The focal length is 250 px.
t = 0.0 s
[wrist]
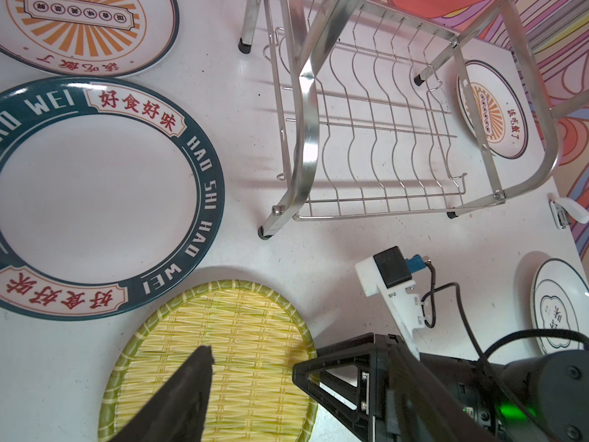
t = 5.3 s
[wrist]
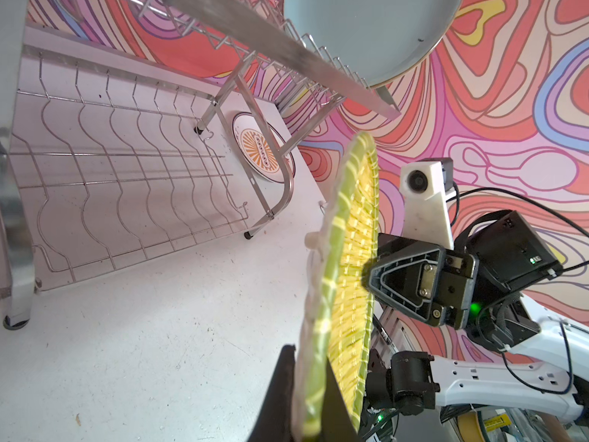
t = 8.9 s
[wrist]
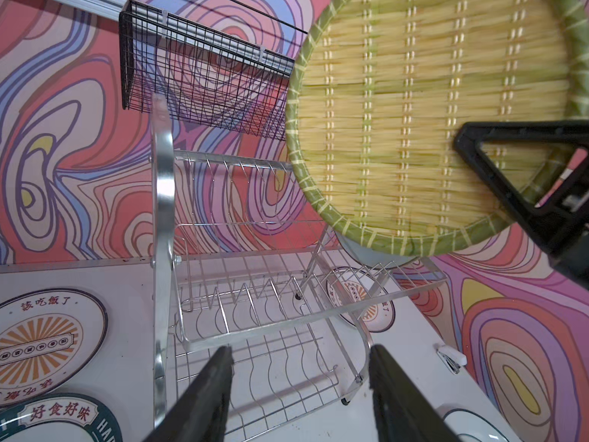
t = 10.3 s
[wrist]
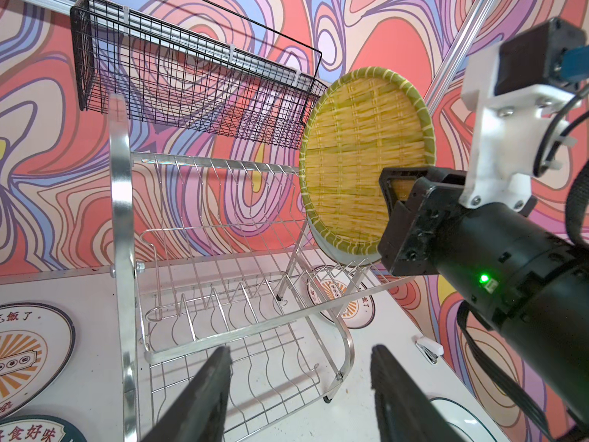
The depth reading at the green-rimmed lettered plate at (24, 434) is 336 millimeters.
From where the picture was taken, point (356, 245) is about 284 millimeters away.
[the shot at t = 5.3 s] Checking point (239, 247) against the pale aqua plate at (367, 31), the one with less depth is the pale aqua plate at (367, 31).
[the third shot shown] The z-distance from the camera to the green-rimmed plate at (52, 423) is 352 millimeters.
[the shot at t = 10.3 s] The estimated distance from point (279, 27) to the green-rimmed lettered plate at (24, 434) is 691 millimeters.
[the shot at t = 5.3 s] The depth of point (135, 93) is 459 millimeters.
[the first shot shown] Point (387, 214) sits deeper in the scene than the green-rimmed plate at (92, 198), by 115 millimeters.
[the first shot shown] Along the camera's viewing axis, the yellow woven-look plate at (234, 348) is 245 millimeters out.
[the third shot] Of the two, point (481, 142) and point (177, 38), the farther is point (177, 38).
